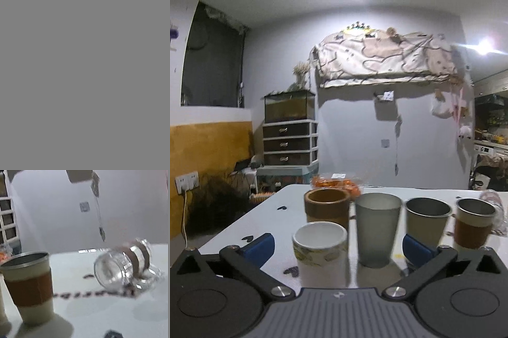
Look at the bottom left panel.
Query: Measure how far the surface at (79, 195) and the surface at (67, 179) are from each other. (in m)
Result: 0.120 m.
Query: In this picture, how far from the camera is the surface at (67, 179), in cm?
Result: 133.3 cm.
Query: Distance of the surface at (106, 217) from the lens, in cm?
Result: 134.8 cm.
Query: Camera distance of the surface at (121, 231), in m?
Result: 1.346 m.
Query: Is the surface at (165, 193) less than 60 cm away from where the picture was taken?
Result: No.
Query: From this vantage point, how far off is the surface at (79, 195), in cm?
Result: 134.8 cm.
